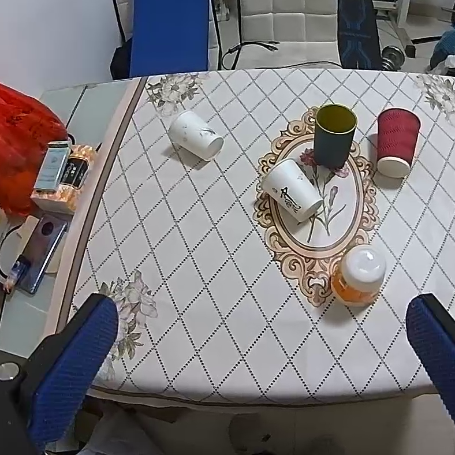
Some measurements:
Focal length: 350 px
Prompt: Within the frame, could more equal-width items be lined up side by side to the left of the orange cup seen at x=358, y=276 than to its right?
Response: yes

Prompt: Is the strip of image to the left of the red paper cup seen at x=395, y=142 wider than the strip to its right?
Response: yes

Prompt: Which way should the red paper cup seen at x=395, y=142 slide to get farther from the centre of the photo, right or left?
Response: right

